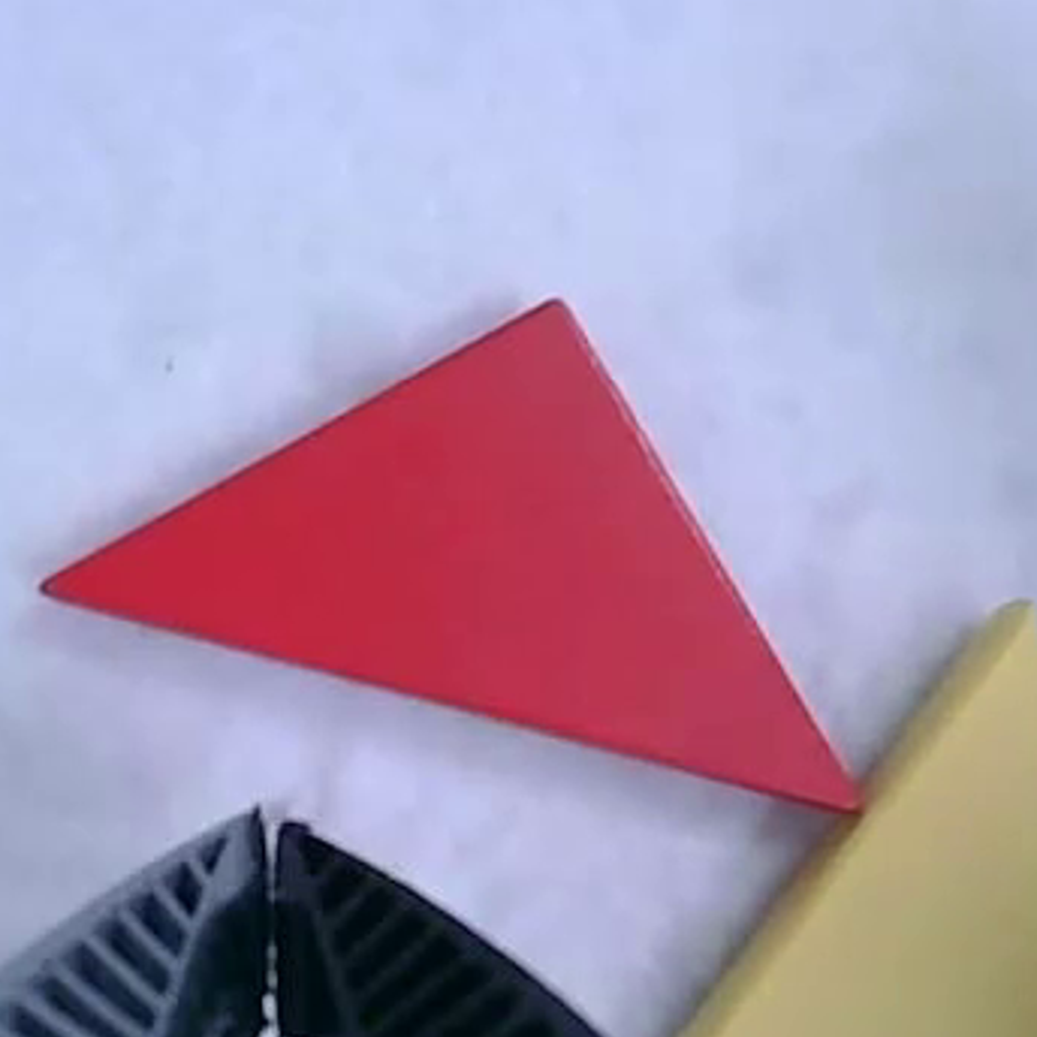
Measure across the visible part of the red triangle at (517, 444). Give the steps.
Actual span ≈ 4.8 cm
Edges: (447, 703), (557, 301)
Apparent span = sqrt((557 - 447)^2 + (703 - 301)^2) = 417 px
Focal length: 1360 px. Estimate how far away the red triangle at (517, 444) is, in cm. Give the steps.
Distance from the camera = focal length * actual span / apparent span = 1360 * 4.8 / 417 = 15.7 cm
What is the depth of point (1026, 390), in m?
0.165
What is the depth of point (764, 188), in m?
0.167
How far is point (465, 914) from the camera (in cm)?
15.7
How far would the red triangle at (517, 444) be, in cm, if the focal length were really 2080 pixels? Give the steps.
Distance from the camera = focal length * actual span / apparent span = 2080 * 4.8 / 417 = 23.9 cm
